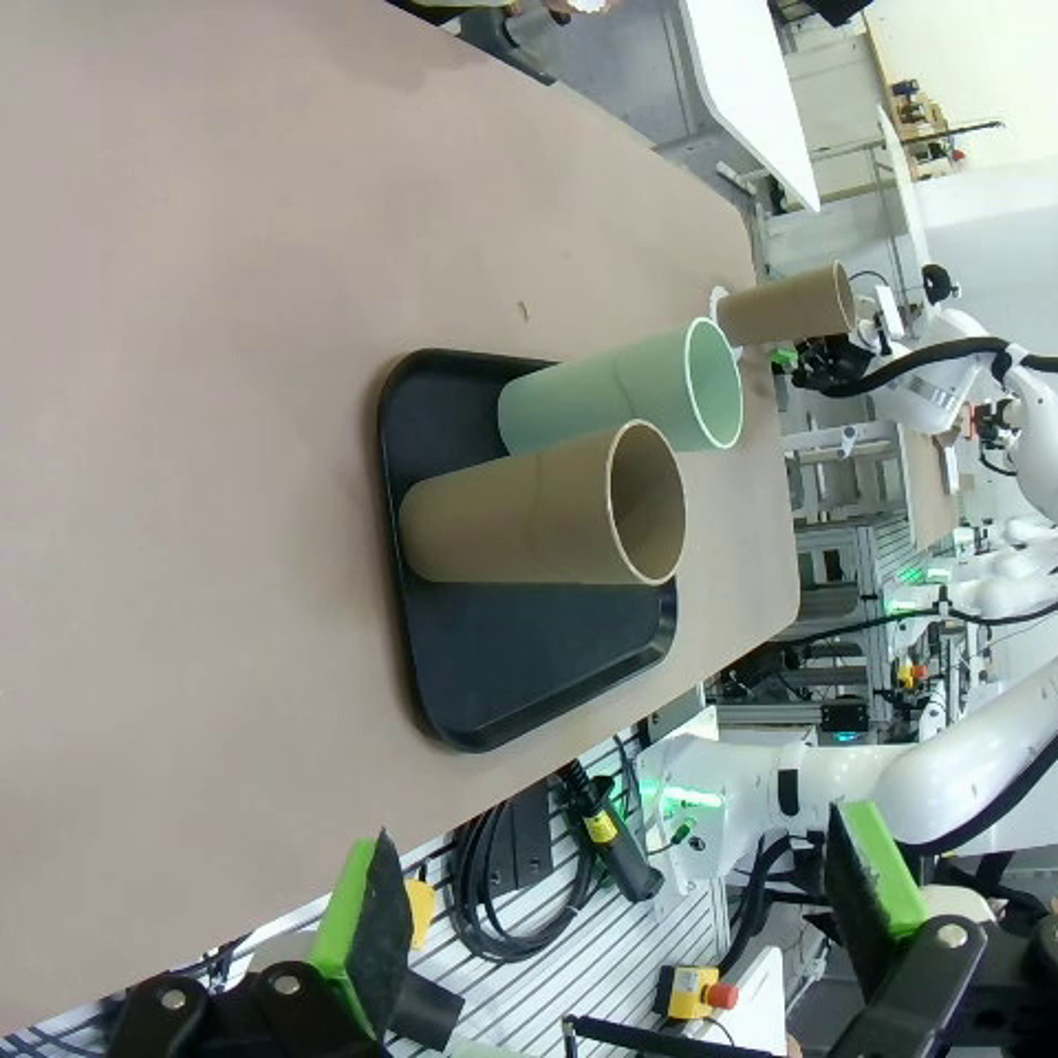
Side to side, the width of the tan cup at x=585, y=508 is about 2.8 in.
